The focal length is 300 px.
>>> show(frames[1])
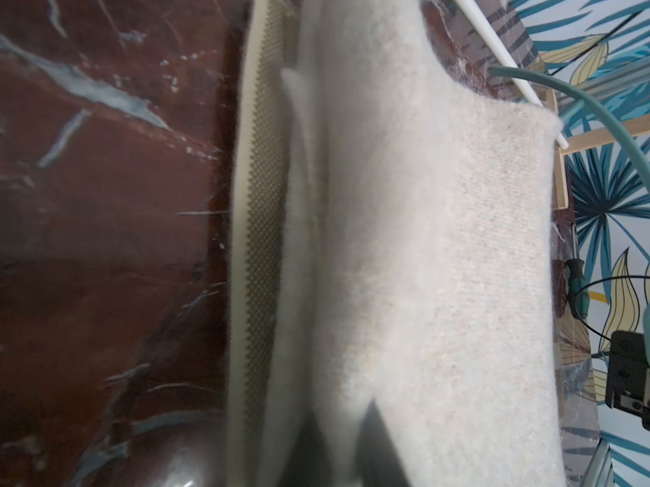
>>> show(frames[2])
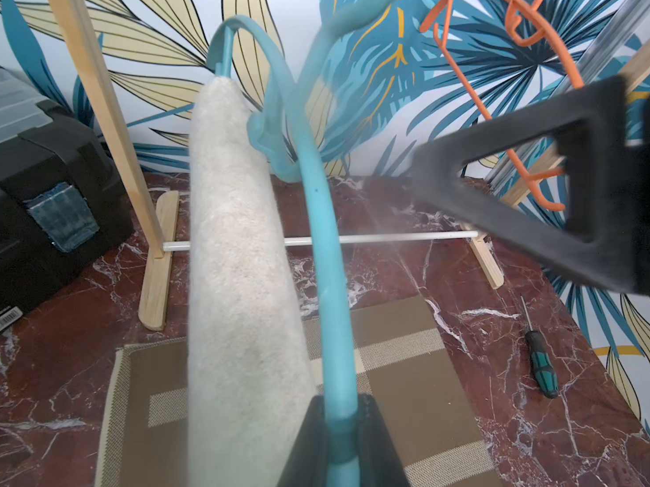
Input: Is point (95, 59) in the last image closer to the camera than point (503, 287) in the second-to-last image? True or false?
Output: false
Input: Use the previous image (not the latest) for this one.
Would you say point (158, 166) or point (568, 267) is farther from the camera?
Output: point (568, 267)
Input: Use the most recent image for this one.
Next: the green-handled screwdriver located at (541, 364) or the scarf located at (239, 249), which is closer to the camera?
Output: the scarf
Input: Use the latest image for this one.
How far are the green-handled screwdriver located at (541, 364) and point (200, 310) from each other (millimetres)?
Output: 548 millimetres
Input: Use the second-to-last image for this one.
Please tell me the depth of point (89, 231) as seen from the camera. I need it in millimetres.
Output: 98 millimetres
